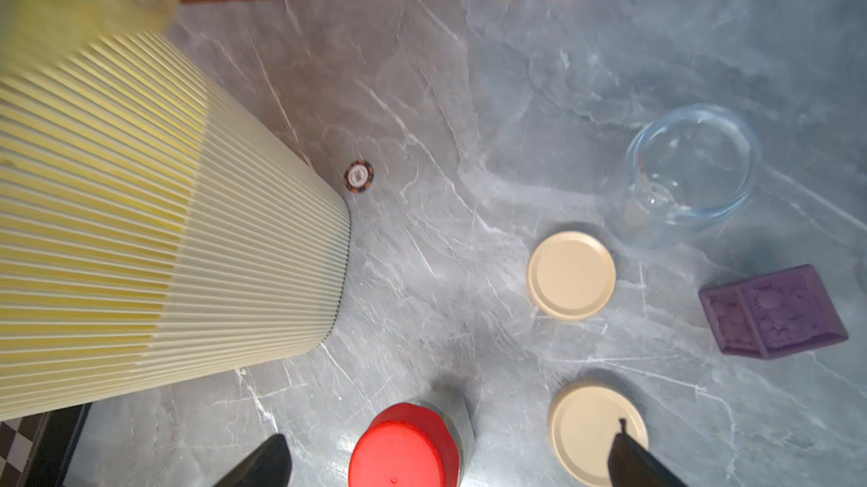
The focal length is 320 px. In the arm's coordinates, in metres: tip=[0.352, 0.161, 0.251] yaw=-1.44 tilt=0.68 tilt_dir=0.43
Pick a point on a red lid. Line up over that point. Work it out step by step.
Red lid: at (403, 476)
Going straight down, the gripper lands at: (505, 366)
Gap right in the image ≈ -0.055 m
Gap up in the image ≈ -0.052 m
Image right, in the arm's axes = (cos(yaw), sin(yaw)) = (cos(-1.44), sin(-1.44)) = (0.130, -0.991)
Image up, in the arm's axes = (-sin(yaw), cos(yaw)) = (0.991, 0.130)
Move = gap right · image right + gap up · image up = -0.055 · (0.130, -0.991) + (-0.052) · (0.991, 0.130) = (-0.059, 0.048) m
New position = tip + move = (0.352, 0.161) + (-0.059, 0.048) = (0.293, 0.209) m
Length of the move = √((-0.059)² + 0.048²) = 0.076 m
Lined up before moving (within 0.02 m)? 0.076 ≥ 0.02, so no
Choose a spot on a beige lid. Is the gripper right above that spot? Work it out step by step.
Beige lid: at (588, 411)
Going straight down, the gripper lands at: (505, 366)
Gap right in the image ≈ 0.074 m
Gap up in the image ≈ -0.033 m
Image right, in the arm's axes = (cos(yaw), sin(yaw)) = (cos(-1.44), sin(-1.44)) = (0.130, -0.991)
Image up, in the arm's axes = (-sin(yaw), cos(yaw)) = (0.991, 0.130)
Move = gap right · image right + gap up · image up = 0.074 · (0.130, -0.991) + (-0.033) · (0.991, 0.130) = (-0.023, -0.078) m
New position = tip + move = (0.352, 0.161) + (-0.023, -0.078) = (0.329, 0.083) m
Length of the move = √((-0.023)² + (-0.078)²) = 0.081 m
Lined up (within 0.02 m)? 0.081 ≥ 0.02, so no
